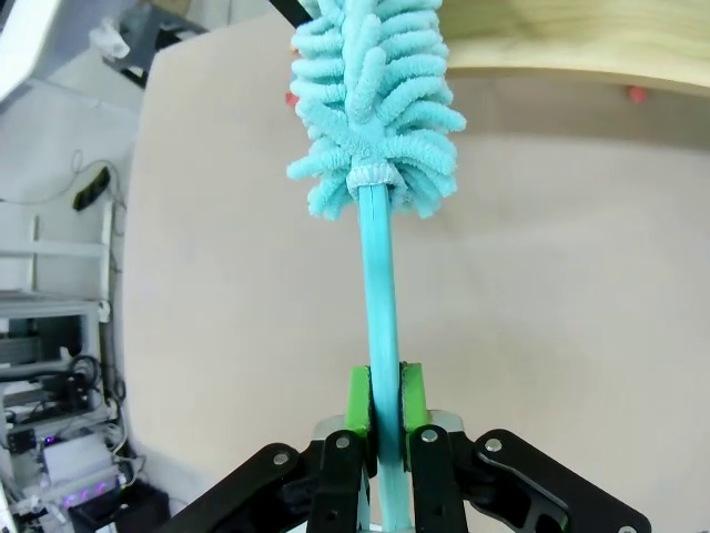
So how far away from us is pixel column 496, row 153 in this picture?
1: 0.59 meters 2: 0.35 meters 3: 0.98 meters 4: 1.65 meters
2
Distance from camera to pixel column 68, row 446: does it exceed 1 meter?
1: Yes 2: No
1
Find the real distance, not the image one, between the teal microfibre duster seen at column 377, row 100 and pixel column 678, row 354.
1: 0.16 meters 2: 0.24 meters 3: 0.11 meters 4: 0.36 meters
4
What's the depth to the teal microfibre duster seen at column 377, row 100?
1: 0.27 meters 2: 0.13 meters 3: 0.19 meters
2
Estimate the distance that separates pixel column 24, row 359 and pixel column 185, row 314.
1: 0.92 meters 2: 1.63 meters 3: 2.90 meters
2
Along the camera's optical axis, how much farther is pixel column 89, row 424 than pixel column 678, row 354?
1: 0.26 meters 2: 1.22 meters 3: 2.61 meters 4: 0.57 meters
2
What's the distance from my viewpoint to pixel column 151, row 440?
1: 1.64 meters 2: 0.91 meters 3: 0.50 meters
3
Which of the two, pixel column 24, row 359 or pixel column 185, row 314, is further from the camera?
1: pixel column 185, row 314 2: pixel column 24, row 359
2
